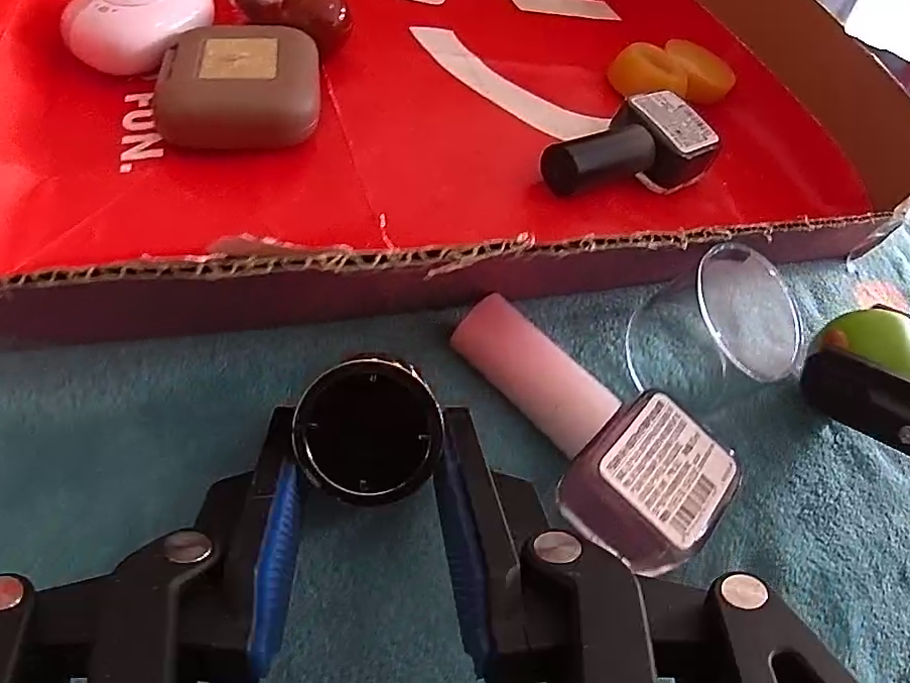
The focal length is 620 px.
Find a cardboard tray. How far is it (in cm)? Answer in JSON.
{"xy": [130, 288], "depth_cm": 10.3}
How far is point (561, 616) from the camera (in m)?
0.068
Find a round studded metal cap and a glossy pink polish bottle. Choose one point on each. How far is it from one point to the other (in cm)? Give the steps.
Round studded metal cap: pixel (368, 445), depth ≈ 10.7 cm
Glossy pink polish bottle: pixel (615, 445), depth ≈ 12.2 cm
Difference in the image plane ≈ 5.3 cm
Depth difference = 12.2 - 10.7 = 1.5 cm
Straight-line distance = sqrt(difference in the image plane^2 + depth difference^2) = sqrt(5.3^2 + 1.5^2) = 5.5 cm
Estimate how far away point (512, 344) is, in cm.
13.9
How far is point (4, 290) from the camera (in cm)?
9.4
